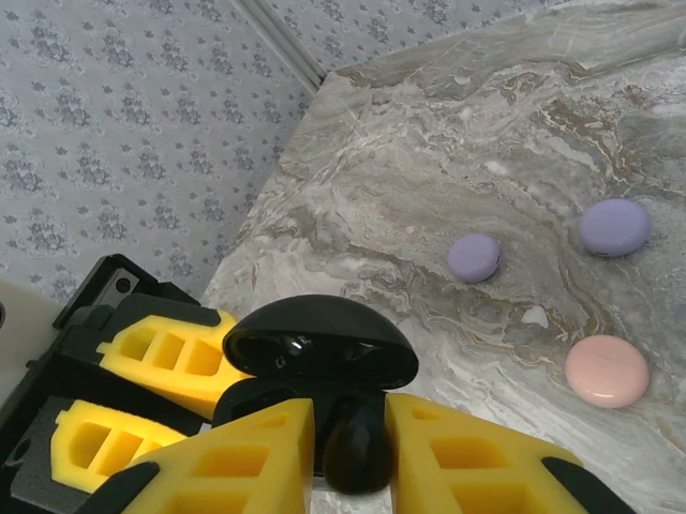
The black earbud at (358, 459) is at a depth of 3.1 inches.
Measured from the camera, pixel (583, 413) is 11.5 inches away.
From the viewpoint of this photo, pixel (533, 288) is 14.2 inches away.
